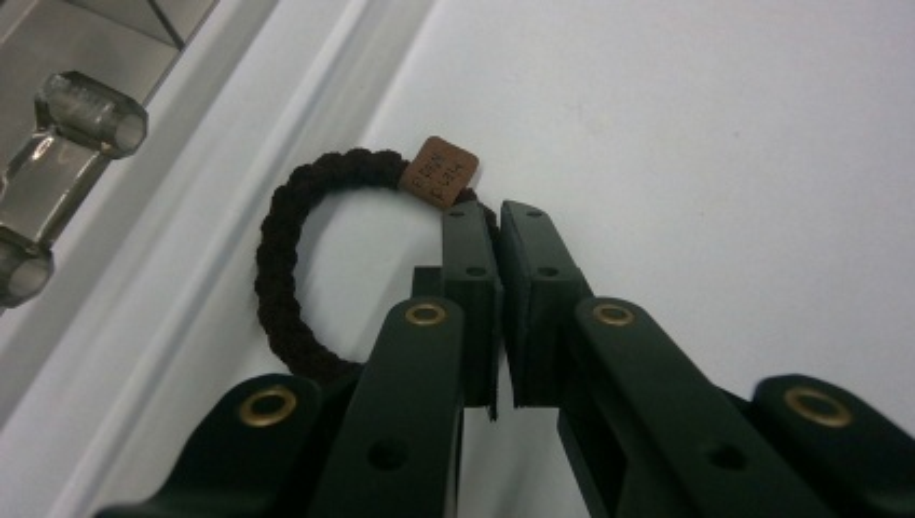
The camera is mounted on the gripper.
Input: For a 0.027 m opening, is the small brown tag narrow enough? Reply YES or NO.
Output: YES
